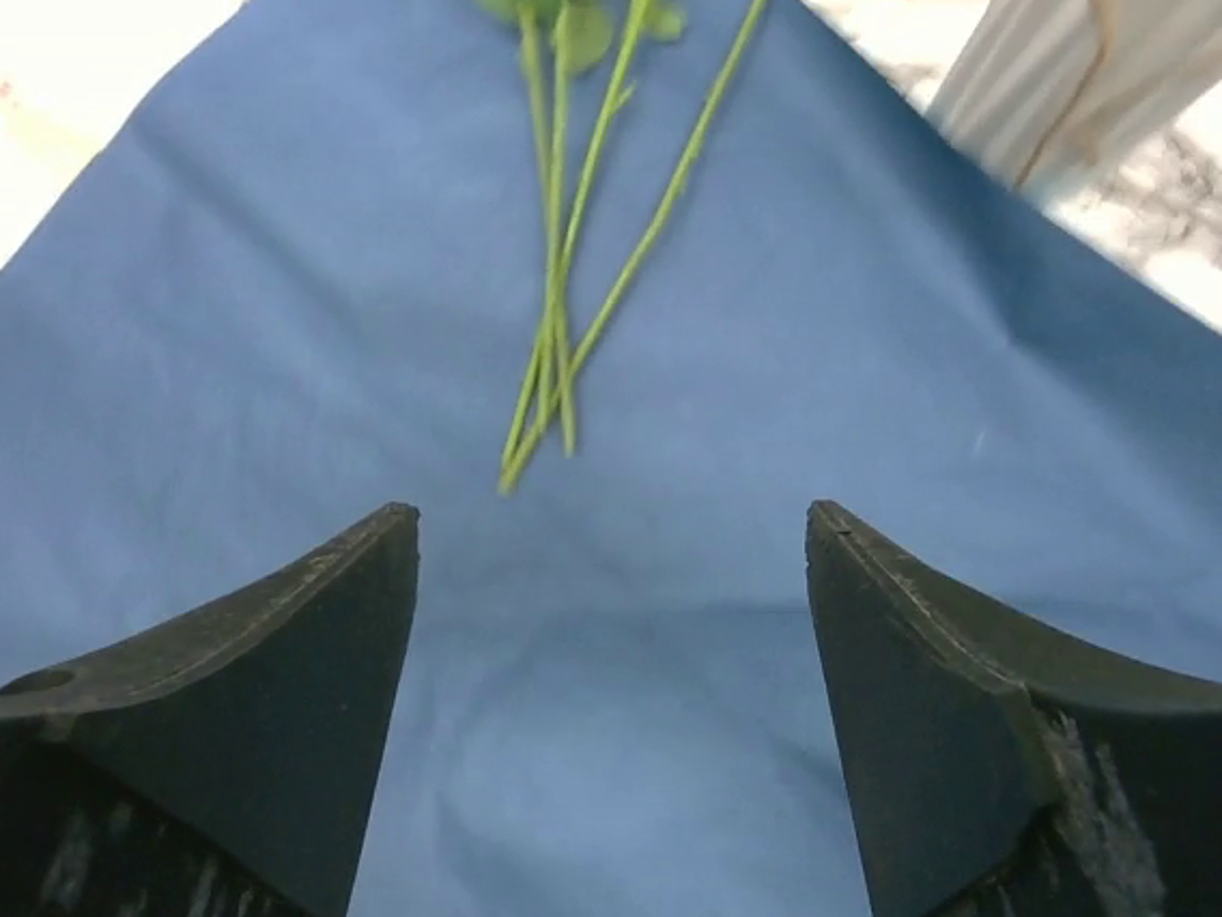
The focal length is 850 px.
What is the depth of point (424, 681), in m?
0.396
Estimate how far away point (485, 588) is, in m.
0.397
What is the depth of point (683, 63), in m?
0.409
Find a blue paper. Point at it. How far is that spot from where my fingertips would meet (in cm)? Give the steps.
Where the fingertips would meet: pixel (608, 523), depth ~ 14.9 cm
Blue paper: pixel (257, 336), depth ~ 41.3 cm
Ahead = object depth - fingertip depth = 41.3 - 14.9 = 26.4 cm
Right of the fingertips ~ -18.3 cm
Down from the fingertips ~ -5.6 cm
Straight-line distance = sqrt(ahead**2 + right**2 + down**2) = sqrt(26.4**2 + (-18.3)**2 + (-5.6)**2) = 32.6 cm
